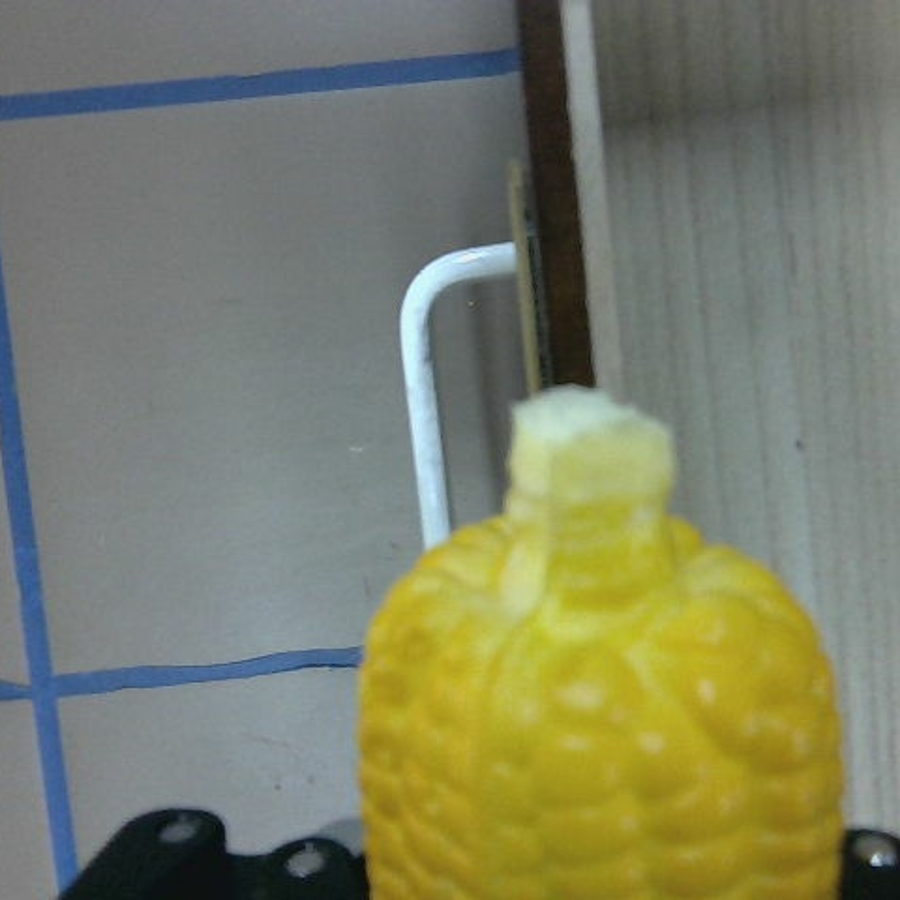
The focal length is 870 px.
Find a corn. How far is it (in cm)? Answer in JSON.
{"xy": [600, 694], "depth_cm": 9.2}
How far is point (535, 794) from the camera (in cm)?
9.0
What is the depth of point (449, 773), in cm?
9.4
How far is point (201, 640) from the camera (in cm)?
38.3
